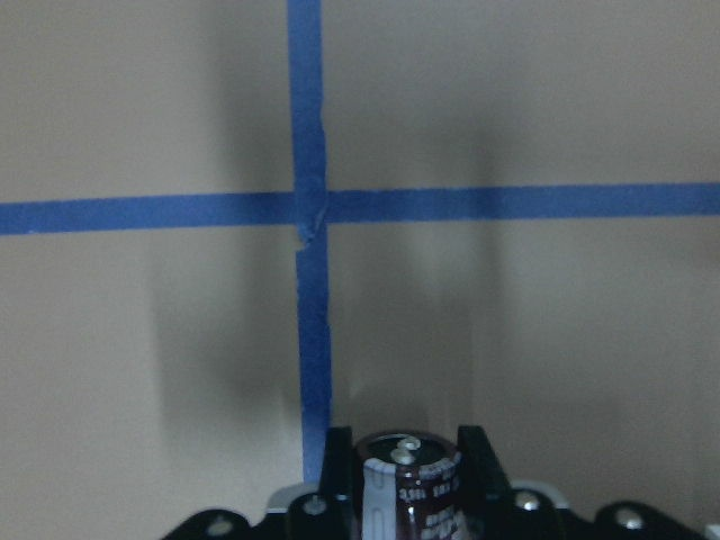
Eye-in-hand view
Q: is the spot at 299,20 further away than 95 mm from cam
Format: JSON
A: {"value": true}
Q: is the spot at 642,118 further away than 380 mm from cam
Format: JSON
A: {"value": false}
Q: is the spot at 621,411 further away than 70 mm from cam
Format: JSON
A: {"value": true}
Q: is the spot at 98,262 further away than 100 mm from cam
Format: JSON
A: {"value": true}
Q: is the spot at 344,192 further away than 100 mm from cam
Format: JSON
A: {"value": true}
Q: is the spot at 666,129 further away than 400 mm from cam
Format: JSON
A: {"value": false}
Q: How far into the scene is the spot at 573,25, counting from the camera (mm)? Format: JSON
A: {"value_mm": 157}
